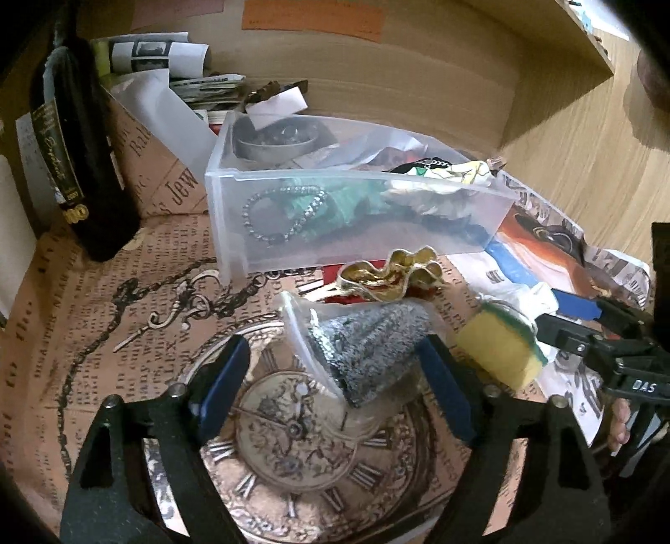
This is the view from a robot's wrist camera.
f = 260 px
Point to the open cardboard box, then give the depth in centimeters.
no open cardboard box in view

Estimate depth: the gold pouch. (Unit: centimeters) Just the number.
12.7

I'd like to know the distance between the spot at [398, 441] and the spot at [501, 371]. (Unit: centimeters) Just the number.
7.3

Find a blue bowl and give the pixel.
not visible

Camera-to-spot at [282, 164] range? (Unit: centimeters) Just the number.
28.8

